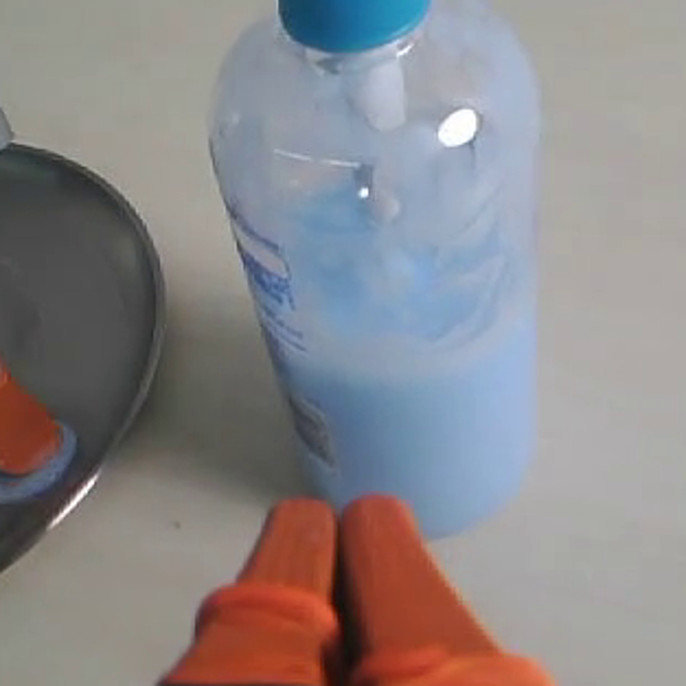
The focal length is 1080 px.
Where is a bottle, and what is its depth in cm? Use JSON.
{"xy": [378, 115], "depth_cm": 25.0}
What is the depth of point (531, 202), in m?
0.288
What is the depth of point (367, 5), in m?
0.237
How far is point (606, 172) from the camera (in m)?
0.484
